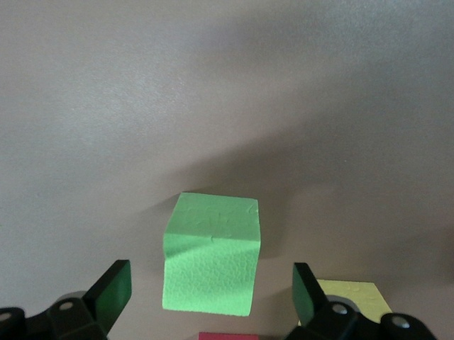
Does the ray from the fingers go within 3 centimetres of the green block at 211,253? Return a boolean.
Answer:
true
